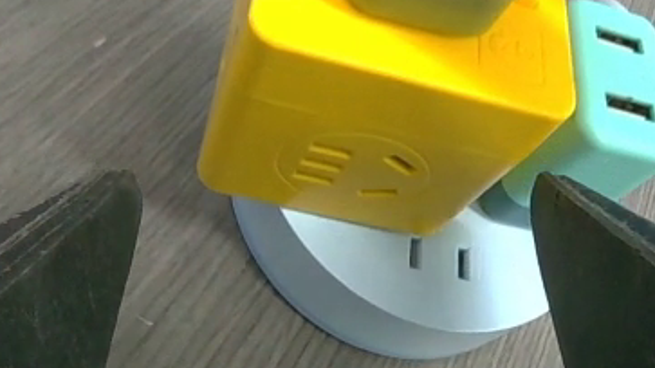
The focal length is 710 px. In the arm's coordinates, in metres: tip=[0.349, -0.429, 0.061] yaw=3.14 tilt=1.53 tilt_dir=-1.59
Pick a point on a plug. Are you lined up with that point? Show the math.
Plug: at (350, 116)
Spot straight below the gripper: (334, 193)
Offset right in the picture ~ -0.010 m (as if seen from straight overhead; perspective puts the point's pixel right of the landing spot)
Offset up in the picture ~ -0.004 m
Picture right, in the arm's axes = (cos(yaw), sin(yaw)) = (cos(3.14), sin(3.14)) = (-1.000, 0.002)
Picture up, in the arm's axes = (-sin(yaw), cos(yaw)) = (-0.002, -1.000)
Move = offset right * picture right + offset up * picture up = -0.010 * (-1.000, 0.002) + (-0.004) * (-0.002, -1.000) = (0.010, 0.004) m
New position = tip + move = (0.349, -0.429) + (0.010, 0.004) = (0.359, -0.425) m
Length of the move = sqrt(0.010**2 + 0.004**2) = 0.011 m
Lined up (within 0.02 m)? 0.011 < 0.02, so yes
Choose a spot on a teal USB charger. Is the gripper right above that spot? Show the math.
Teal USB charger: at (619, 139)
Spot straight below the gripper: (334, 193)
Offset right in the picture ~ 0.050 m
Offset up in the picture ~ 0.006 m
Picture right, in the arm's axes = (cos(yaw), sin(yaw)) = (cos(3.14), sin(3.14)) = (-1.000, 0.002)
Picture up, in the arm's axes = (-sin(yaw), cos(yaw)) = (-0.002, -1.000)
Move = offset right * picture right + offset up * picture up = 0.050 * (-1.000, 0.002) + 0.006 * (-0.002, -1.000) = (-0.050, -0.006) m
New position = tip + move = (0.349, -0.429) + (-0.050, -0.006) = (0.299, -0.435) m
Length of the move = sqrt((-0.050)**2 + (-0.006)**2) = 0.050 m
Lined up (within 0.02 m)? 0.050 >= 0.02, so no
